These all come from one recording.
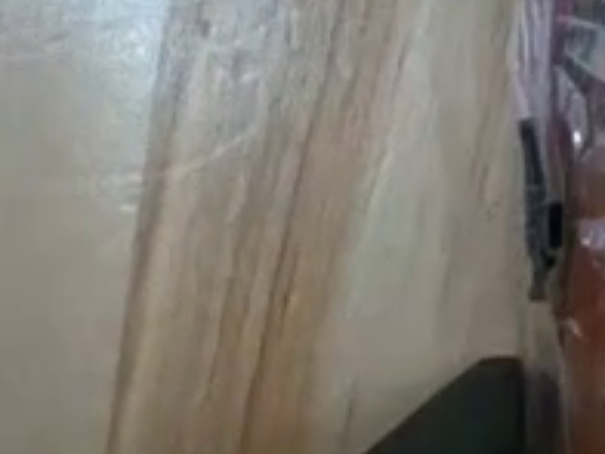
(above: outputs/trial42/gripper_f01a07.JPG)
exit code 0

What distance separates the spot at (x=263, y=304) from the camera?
9.4 cm
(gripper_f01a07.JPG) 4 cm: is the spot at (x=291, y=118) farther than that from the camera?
yes
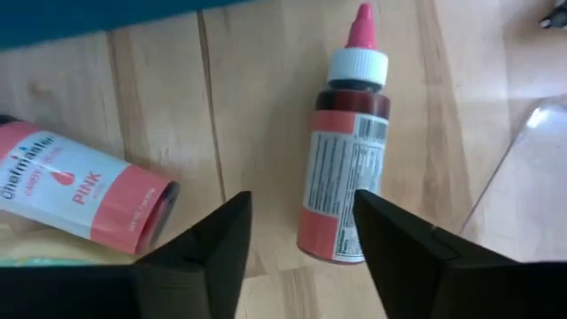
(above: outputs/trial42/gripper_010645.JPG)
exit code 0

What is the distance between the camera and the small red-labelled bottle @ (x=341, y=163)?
12.2 cm
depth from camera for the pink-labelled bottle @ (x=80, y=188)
10.6 cm
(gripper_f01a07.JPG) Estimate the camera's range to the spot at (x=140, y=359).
9.1 cm
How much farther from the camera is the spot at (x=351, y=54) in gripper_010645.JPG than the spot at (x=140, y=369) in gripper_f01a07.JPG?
3.4 cm
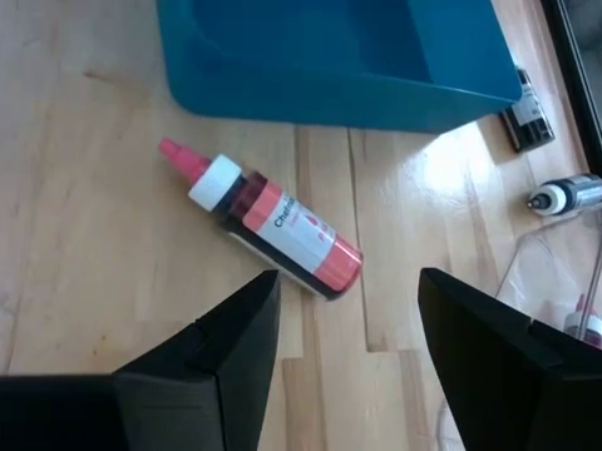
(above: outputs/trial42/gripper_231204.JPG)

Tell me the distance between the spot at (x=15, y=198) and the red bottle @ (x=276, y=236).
11.4 cm
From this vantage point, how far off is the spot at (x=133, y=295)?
19.0 cm
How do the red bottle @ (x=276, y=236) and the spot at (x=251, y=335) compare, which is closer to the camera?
the spot at (x=251, y=335)
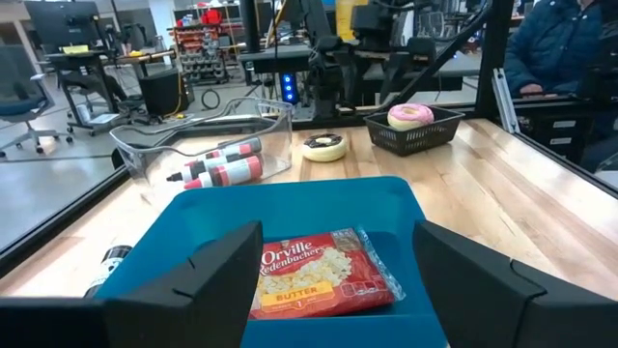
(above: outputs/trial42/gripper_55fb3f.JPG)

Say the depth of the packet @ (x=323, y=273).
28.8 cm
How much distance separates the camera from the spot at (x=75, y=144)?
369.7 cm
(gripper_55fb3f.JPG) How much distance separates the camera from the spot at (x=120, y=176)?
55.1 cm
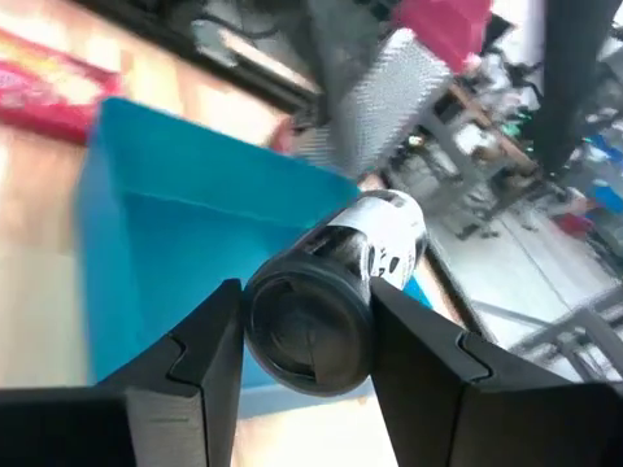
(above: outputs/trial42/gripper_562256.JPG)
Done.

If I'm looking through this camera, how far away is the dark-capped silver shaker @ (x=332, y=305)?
9.3 cm
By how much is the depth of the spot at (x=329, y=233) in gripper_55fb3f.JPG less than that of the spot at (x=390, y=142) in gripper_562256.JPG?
9.2 cm
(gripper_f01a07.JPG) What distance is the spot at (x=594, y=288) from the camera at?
9.1 cm
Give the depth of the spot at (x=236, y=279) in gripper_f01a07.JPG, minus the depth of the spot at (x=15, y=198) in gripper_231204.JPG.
-8.6 cm
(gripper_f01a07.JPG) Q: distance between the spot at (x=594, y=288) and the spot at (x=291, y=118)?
3.2 cm
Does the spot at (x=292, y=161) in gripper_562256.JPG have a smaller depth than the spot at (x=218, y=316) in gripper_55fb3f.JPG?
no
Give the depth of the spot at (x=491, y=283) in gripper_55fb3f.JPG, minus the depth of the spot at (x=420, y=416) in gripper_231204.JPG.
-18.0 cm
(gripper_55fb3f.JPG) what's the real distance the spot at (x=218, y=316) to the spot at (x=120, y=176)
58.0 cm
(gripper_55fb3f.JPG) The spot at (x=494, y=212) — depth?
38.2 cm
